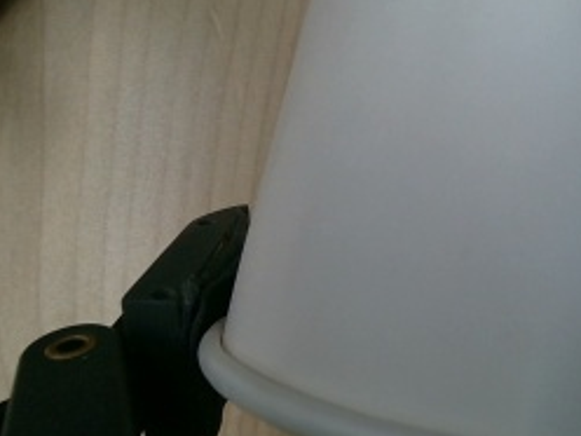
What's the distance to the point at (207, 50) from the camera position?
Answer: roughly 14.6 centimetres
From the camera, how far is the point at (10, 212)?
Answer: roughly 14.6 centimetres
Please report the distance between the lens and the cup located at (483, 212).
Answer: roughly 4.8 centimetres
Estimate how far the point at (261, 343) lies from the cup located at (483, 212) in the physical scene.
Answer: roughly 2.9 centimetres
What is the direct line distance between the point at (10, 212) and the point at (179, 228)?
Answer: roughly 4.3 centimetres
Which is further into the scene, the point at (483, 427) or the point at (80, 24)?
Answer: the point at (80, 24)
